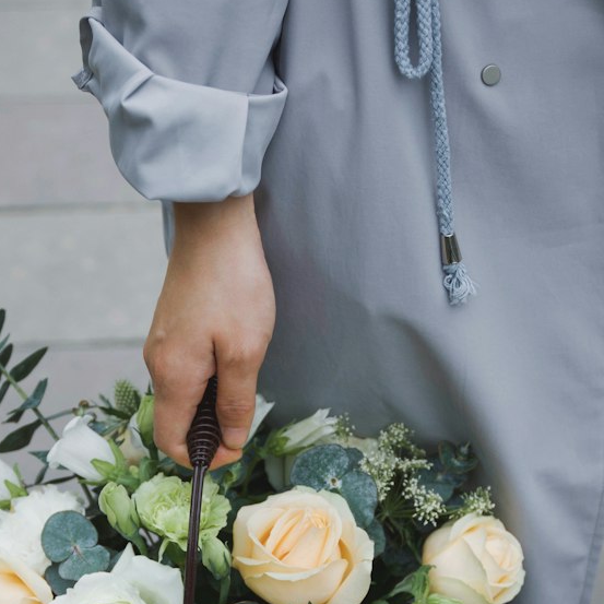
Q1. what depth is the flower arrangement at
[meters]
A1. 1.085

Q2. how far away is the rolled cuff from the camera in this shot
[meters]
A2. 1.035

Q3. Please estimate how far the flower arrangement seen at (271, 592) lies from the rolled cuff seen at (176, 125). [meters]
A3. 0.256

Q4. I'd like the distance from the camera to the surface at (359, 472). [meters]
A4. 1.137

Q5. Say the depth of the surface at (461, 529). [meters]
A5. 1.125

